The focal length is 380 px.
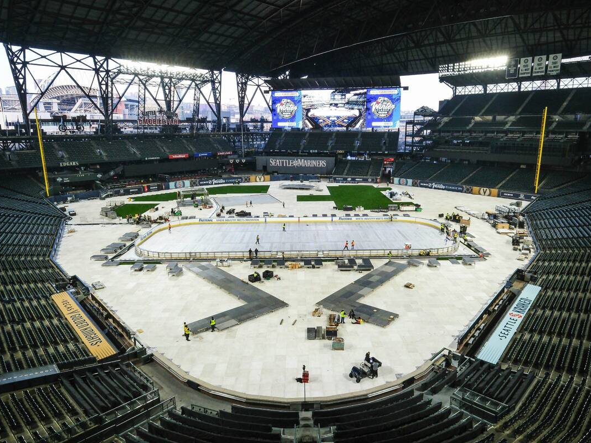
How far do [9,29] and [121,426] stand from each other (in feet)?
206

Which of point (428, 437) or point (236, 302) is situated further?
point (236, 302)

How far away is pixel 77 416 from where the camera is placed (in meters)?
16.0

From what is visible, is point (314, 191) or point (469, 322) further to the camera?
point (314, 191)

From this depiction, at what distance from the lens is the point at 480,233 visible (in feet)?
149

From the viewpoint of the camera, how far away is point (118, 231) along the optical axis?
4943 cm

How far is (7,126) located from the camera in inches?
2982

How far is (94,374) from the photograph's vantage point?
63.3 ft

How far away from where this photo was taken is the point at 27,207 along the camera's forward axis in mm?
54000

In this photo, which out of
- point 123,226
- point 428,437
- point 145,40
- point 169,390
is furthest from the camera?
point 145,40

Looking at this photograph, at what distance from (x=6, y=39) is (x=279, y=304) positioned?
64.5m

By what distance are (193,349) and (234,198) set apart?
49.4 m

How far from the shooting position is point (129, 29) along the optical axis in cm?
6146

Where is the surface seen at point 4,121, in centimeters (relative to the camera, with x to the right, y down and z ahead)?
(-5534, -1901, 7532)

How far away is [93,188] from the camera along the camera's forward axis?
76.5m

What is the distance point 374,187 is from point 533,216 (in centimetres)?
3290

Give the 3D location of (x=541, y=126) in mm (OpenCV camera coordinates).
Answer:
(45536, -17567, 69534)

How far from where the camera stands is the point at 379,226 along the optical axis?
50278 millimetres

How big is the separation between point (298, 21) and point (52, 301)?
2278 inches

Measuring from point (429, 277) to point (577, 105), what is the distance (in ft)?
202

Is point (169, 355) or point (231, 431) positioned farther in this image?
point (169, 355)

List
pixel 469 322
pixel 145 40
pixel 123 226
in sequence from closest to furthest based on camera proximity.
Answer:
pixel 469 322, pixel 123 226, pixel 145 40

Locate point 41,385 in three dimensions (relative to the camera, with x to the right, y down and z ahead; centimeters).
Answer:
(-1155, 745, 1794)
